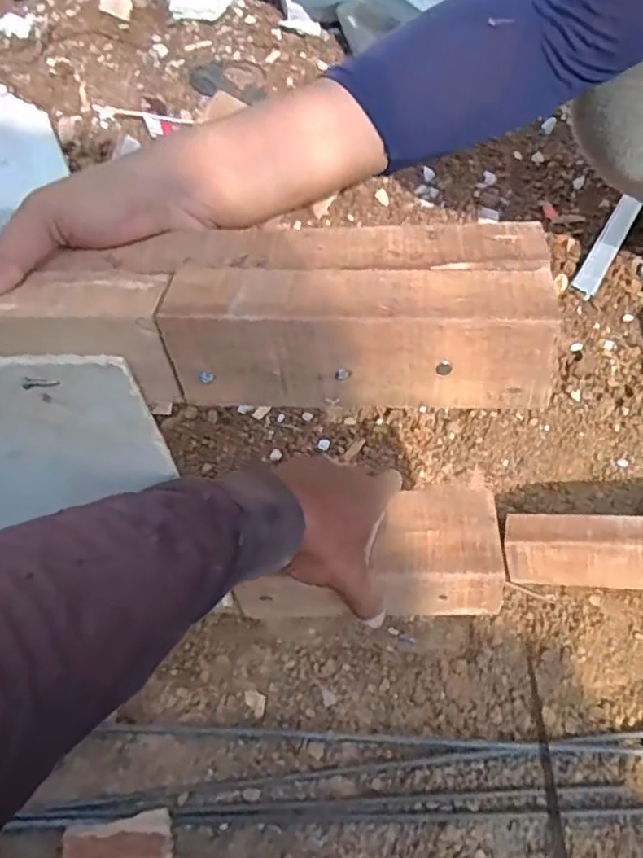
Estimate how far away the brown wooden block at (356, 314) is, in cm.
32.8
